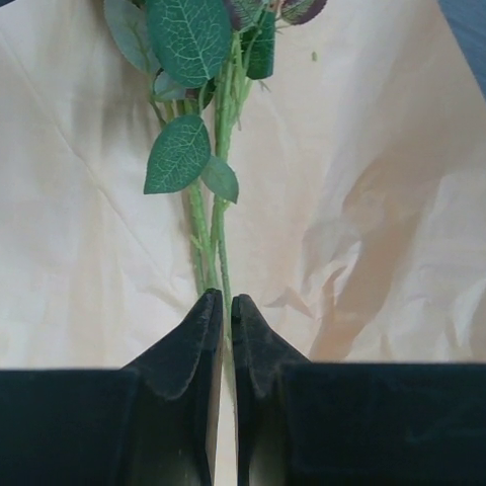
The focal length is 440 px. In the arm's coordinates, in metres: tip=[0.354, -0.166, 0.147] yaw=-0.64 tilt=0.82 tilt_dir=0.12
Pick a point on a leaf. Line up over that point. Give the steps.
Leaf: pixel (179, 156)
Spot straight below the gripper: (93, 220)
Offset right in the image ~ 0.027 m
Offset up in the image ~ 0.038 m
Image right, in the arm's axes = (cos(yaw), sin(yaw)) = (cos(-0.64), sin(-0.64)) = (0.802, -0.597)
Image up, in the arm's axes = (-sin(yaw), cos(yaw)) = (0.597, 0.802)
Move = offset right * image right + offset up * image up = 0.027 * (0.802, -0.597) + 0.038 * (0.597, 0.802) = (0.044, 0.014) m
New position = tip + move = (0.354, -0.166) + (0.044, 0.014) = (0.398, -0.152) m
Distance to move = sqrt(0.044**2 + 0.014**2) = 0.046 m
Already lined up (within 0.02 m)? 0.046 >= 0.02, so no
